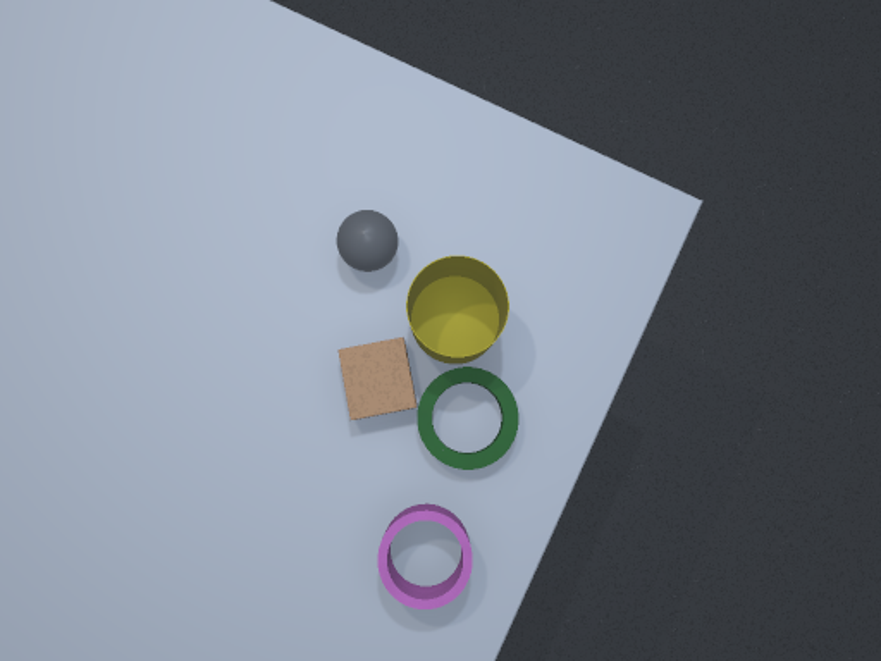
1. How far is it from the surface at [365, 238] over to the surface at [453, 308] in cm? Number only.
13
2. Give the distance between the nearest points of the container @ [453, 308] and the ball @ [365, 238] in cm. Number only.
4
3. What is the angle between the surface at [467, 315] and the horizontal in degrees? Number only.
0
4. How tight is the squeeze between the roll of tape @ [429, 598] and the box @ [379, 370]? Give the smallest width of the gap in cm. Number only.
10
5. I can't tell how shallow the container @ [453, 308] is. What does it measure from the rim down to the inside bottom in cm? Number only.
9
